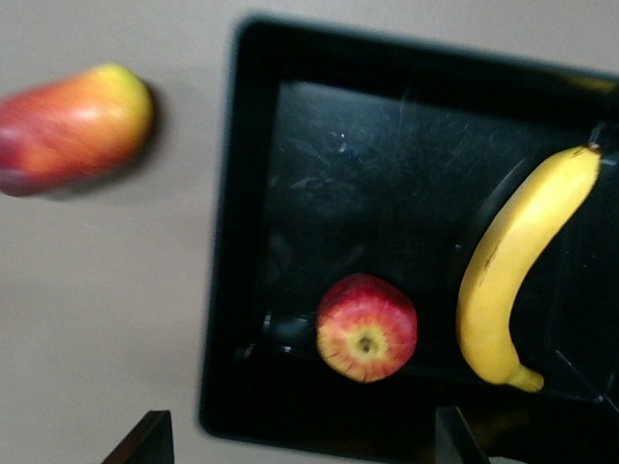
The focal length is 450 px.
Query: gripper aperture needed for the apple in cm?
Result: Close to 7.1 cm.
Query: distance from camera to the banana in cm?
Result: 30.5 cm or so.
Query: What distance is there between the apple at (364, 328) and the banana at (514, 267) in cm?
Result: They're about 11.1 cm apart.
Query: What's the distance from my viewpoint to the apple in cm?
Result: Approximately 29.2 cm.
